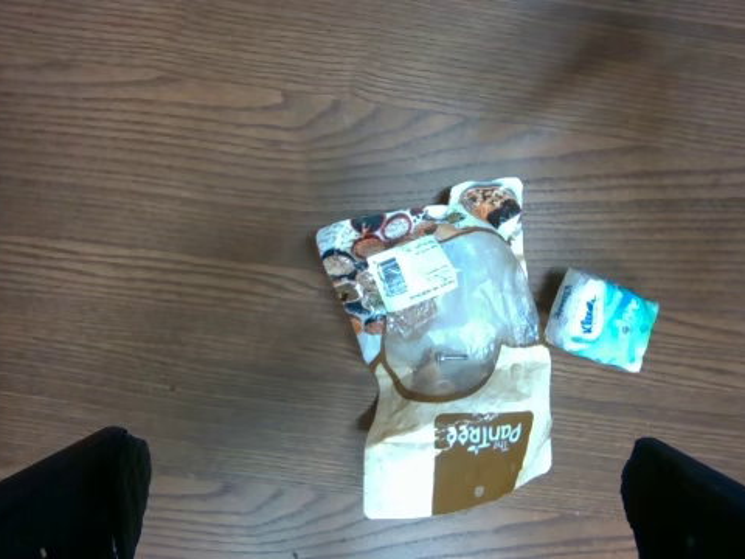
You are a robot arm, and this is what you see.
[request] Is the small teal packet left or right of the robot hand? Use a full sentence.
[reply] The side of the gripper that the small teal packet is on is the right.
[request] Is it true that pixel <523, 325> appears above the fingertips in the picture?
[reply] Yes.
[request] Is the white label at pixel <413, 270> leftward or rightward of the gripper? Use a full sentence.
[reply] With respect to the fingers, the white label at pixel <413, 270> is located on the right.
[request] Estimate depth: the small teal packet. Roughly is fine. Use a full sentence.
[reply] Relative to the camera, the small teal packet sits at a depth of 13 in.
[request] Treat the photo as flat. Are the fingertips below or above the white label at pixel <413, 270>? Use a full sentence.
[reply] The fingertips appear below the white label at pixel <413, 270> in the photo.
